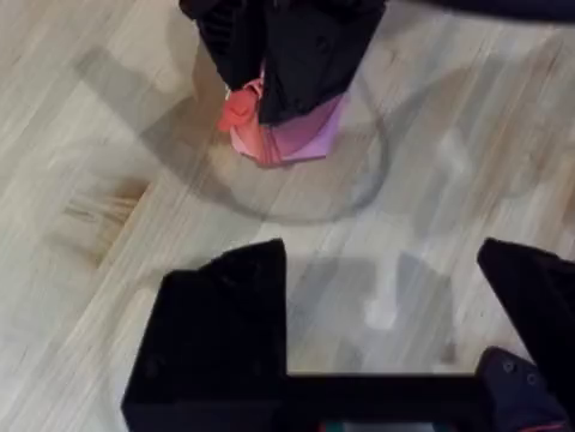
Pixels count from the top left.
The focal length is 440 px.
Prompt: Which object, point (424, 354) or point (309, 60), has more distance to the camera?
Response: point (424, 354)

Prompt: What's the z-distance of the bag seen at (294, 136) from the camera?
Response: ~0.307 meters

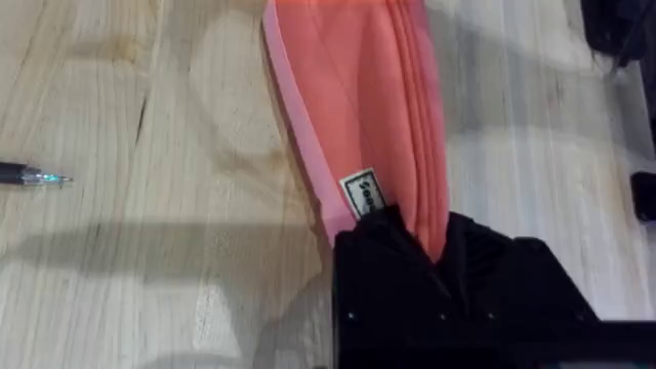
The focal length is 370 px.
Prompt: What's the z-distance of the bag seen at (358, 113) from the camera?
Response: ~0.192 meters

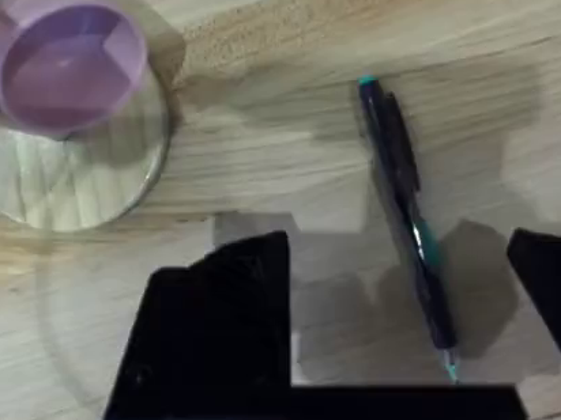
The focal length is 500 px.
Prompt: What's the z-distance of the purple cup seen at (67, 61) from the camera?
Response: ~0.201 meters

